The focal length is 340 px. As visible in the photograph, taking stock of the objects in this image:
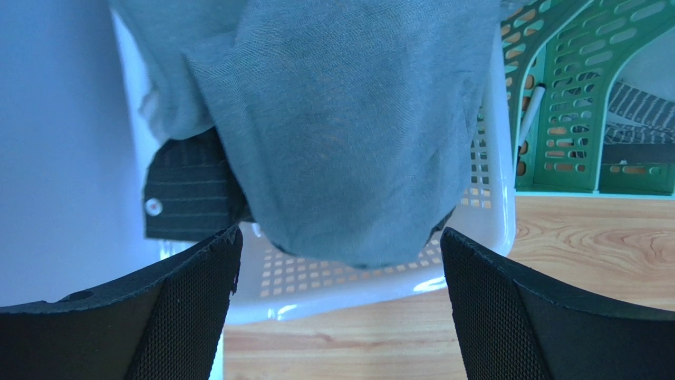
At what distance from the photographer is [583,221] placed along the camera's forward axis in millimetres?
403

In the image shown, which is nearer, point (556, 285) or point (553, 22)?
point (556, 285)

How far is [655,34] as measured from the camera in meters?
0.262

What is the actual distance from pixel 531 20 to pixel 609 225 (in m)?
0.265

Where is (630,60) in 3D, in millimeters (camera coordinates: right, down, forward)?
(245, -113, 288)

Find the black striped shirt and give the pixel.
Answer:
(186, 198)

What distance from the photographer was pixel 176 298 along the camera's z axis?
0.090m

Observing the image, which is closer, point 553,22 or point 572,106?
point 553,22

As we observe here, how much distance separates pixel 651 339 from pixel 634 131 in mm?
345

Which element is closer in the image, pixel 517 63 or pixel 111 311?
pixel 111 311

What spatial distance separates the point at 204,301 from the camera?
10.8cm

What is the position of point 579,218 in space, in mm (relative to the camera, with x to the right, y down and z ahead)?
(281, 30, 402)

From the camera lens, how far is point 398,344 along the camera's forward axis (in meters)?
0.392

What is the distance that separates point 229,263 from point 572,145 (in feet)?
1.120

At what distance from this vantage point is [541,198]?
0.393m

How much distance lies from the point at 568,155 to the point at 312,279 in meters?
0.274

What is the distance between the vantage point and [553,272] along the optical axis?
0.406 meters

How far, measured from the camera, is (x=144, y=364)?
0.249 ft
